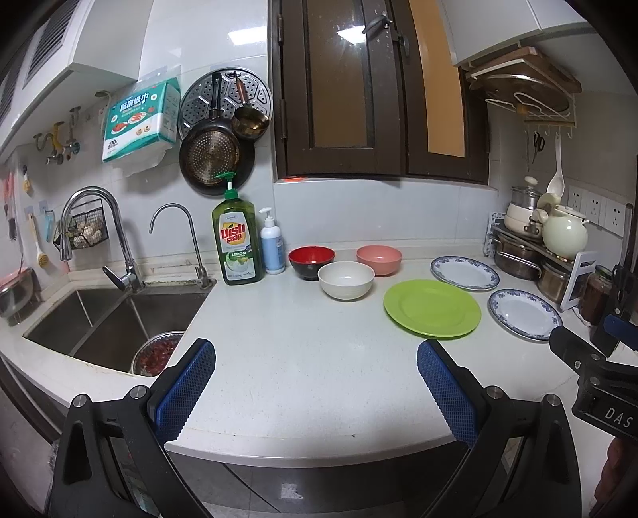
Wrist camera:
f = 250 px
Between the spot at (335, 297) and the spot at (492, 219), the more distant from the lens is the spot at (492, 219).
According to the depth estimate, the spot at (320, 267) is 22.2 in from the camera.
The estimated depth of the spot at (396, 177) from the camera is 25.0 in.
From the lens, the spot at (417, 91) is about 21.7 in away.
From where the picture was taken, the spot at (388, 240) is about 27.1 in away.
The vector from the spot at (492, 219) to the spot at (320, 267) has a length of 23.2 in.
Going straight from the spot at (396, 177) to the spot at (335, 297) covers 15.5 in.
